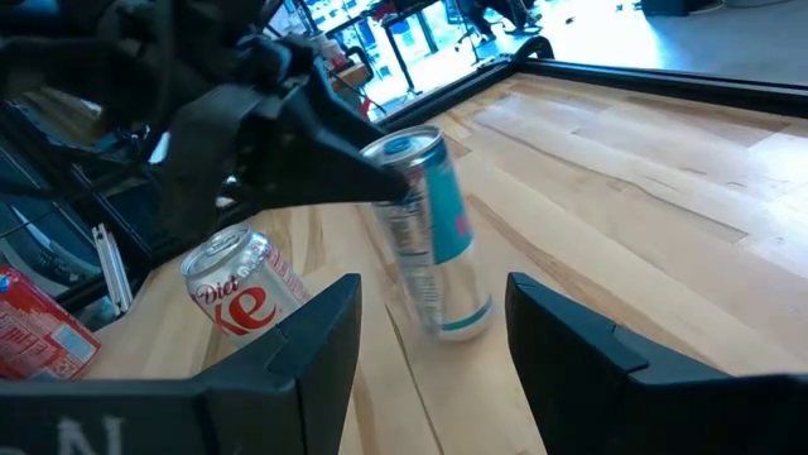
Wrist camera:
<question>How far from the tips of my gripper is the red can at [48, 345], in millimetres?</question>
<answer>~424mm</answer>
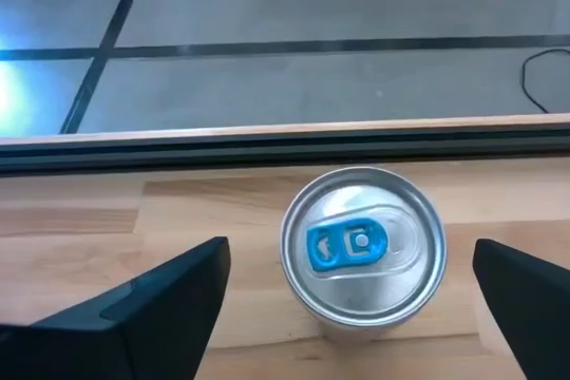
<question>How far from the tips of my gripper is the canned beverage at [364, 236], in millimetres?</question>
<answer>~6mm</answer>
